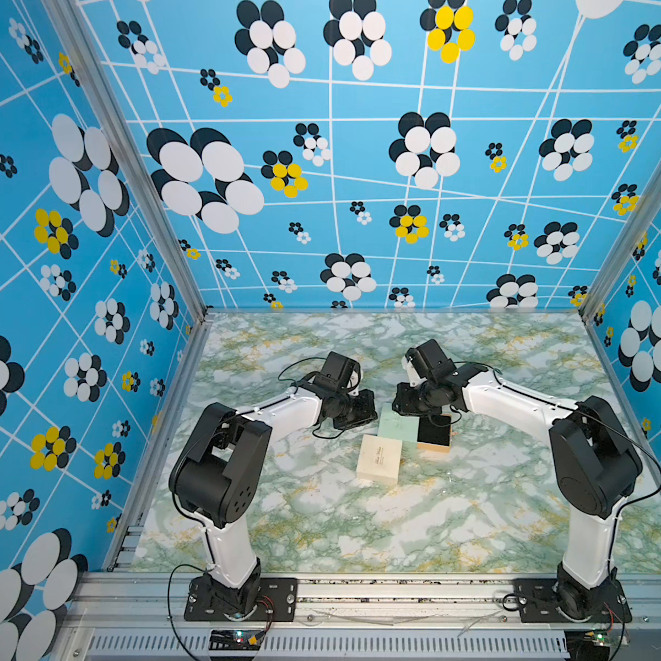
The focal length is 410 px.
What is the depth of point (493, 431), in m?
0.975
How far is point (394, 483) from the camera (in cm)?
88.9
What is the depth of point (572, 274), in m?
1.159
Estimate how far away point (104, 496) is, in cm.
84.7
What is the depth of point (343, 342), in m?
1.152
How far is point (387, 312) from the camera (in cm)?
125.1
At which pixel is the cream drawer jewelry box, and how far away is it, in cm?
(378, 458), 89.4 cm
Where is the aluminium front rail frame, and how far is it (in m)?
(128, 616), 0.742 m
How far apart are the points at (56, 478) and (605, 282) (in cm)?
136.6
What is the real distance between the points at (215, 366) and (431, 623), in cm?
78.1
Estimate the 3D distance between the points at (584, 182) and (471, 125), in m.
0.311
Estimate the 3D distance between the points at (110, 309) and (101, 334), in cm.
5.5
